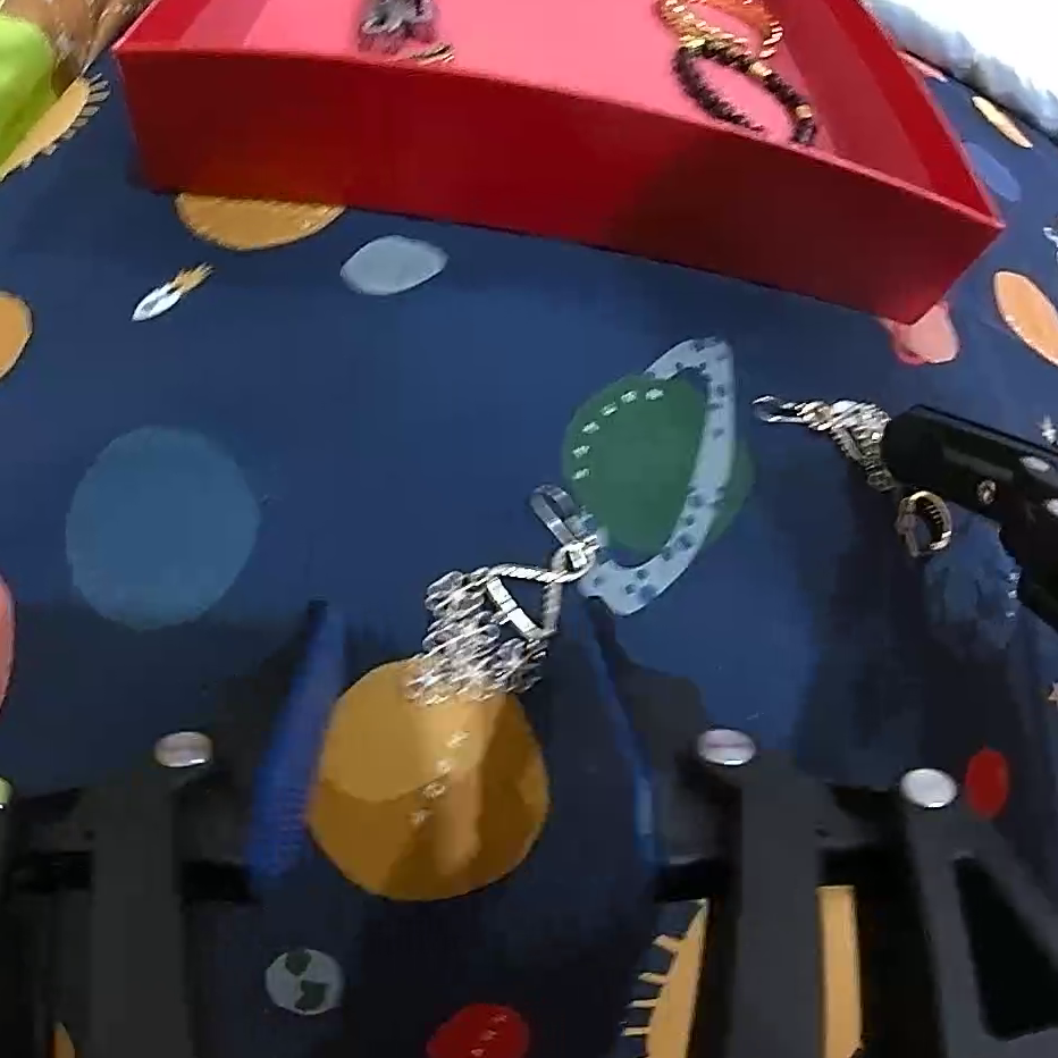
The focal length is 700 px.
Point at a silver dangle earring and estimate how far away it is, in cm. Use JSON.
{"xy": [486, 646], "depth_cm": 13.1}
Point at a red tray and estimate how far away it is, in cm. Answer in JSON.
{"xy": [562, 128], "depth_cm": 14.8}
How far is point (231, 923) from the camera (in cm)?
9.9
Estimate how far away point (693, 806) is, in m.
0.067
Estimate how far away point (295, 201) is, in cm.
17.8
